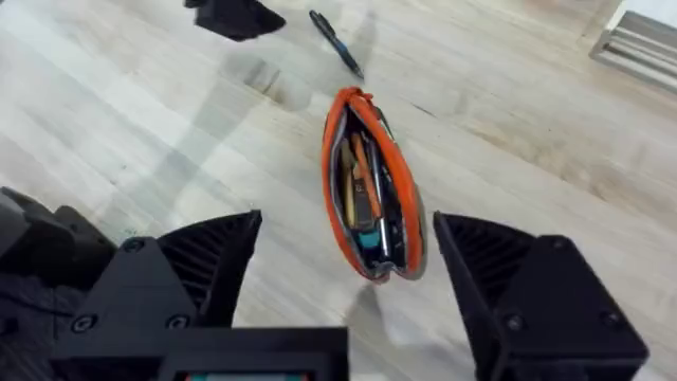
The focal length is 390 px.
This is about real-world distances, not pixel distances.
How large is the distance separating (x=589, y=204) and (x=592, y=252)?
0.054 metres

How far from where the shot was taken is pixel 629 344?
10.0 cm

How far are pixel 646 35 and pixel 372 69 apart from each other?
32.5cm

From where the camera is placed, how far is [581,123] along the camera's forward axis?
46.8cm

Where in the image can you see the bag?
[330,159]

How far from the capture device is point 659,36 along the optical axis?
0.443 m

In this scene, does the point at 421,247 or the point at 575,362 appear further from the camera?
the point at 421,247

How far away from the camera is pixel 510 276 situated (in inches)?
5.09

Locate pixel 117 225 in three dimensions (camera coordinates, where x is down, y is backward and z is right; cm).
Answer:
(5.7, -53.6, -31.2)

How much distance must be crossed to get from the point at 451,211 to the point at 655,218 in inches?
8.49

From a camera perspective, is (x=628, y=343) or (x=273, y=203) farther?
(x=273, y=203)

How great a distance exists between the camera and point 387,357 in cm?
42.7

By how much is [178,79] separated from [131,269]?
21.06 inches

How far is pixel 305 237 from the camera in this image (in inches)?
19.04

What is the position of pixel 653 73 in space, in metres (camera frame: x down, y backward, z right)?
(-0.133, -0.461, 0.370)

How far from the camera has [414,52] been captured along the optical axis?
0.539m

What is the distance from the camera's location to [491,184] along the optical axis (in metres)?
0.464

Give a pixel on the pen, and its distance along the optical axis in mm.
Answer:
(337, 42), 560 mm

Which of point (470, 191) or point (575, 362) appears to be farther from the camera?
point (470, 191)
